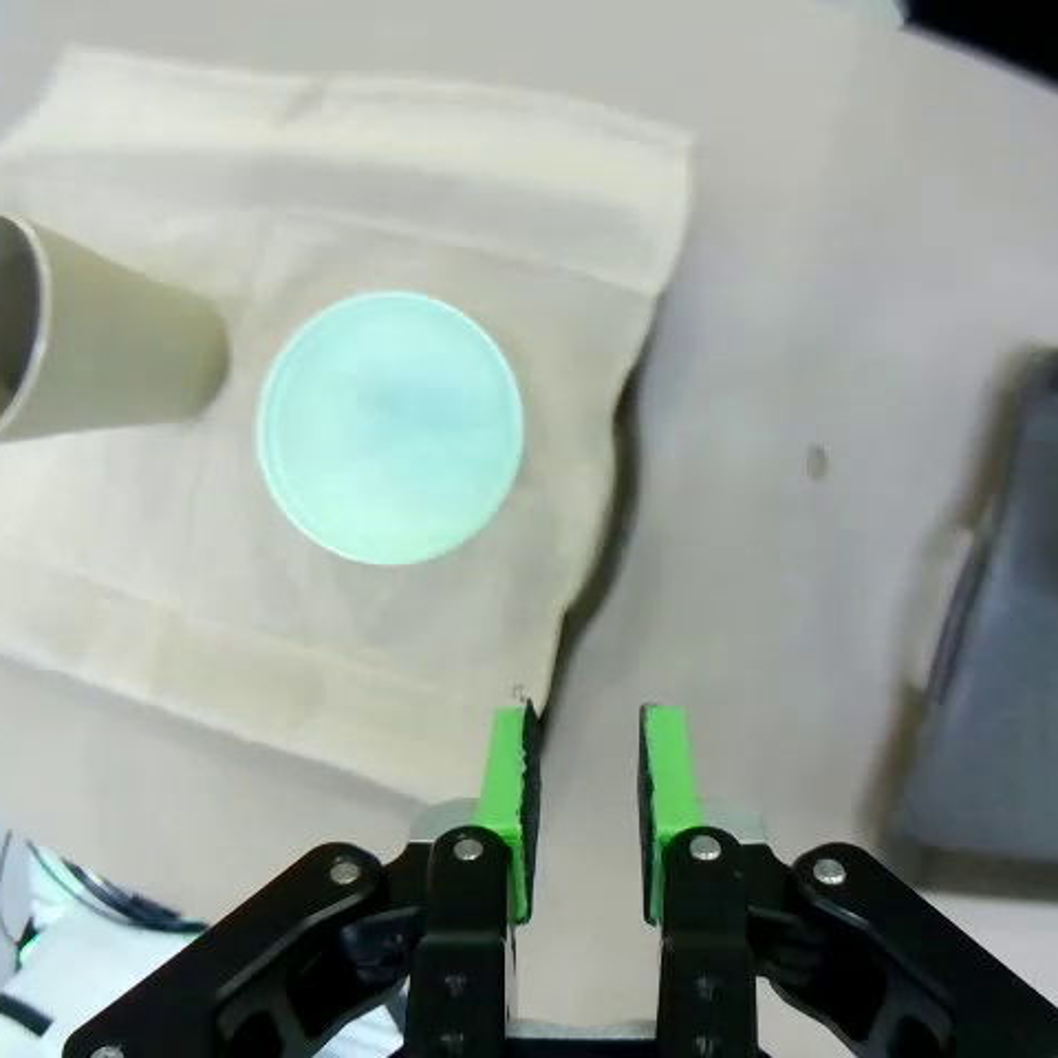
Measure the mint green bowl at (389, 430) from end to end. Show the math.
Actual size ≈ 11.5 cm
Opposite edges: (391, 292), (391, 565)
Size in the image = 565 - 292 = 273 px
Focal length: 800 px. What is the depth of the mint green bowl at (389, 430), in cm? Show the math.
Depth = focal length · actual size / size in the image = 800 · 11.5 / 273 = 33.7 cm
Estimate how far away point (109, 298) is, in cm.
25.6
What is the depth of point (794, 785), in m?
0.392
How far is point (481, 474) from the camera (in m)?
0.325
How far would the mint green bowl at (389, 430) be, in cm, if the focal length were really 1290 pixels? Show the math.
Depth = focal length · actual size / size in the image = 1290 · 11.5 / 273 = 54.3 cm
